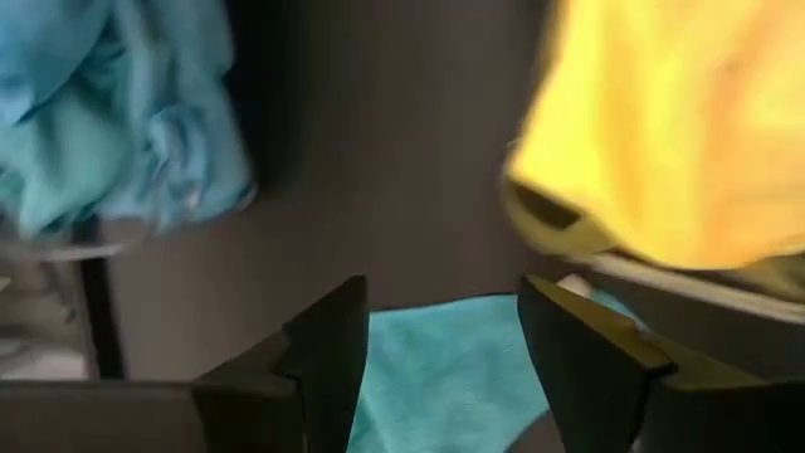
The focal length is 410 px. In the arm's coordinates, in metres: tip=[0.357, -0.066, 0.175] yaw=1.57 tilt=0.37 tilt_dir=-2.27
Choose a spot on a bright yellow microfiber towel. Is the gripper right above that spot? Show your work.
Bright yellow microfiber towel: pixel (660, 145)
Where the gripper would land: (495, 230)
Gap right in the image ≈ 0.072 m
Gap up in the image ≈ 0.046 m
Image right, in the arm's axes = (cos(yaw), sin(yaw)) = (cos(1.57), sin(1.57)) = (0.001, 1.000)
Image up, in the arm's axes = (-sin(yaw), cos(yaw)) = (-1.000, 0.001)
Move = gap right · image right + gap up · image up = 0.072 · (0.001, 1.000) + 0.046 · (-1.000, 0.001) = (-0.046, 0.072) m
New position = tip + move = (0.357, -0.066) + (-0.046, 0.072) = (0.311, 0.006) m
Distance to move = √((-0.046)² + 0.072²) = 0.085 m
Lined up (within 0.02 m)? 0.085 ≥ 0.02, so no
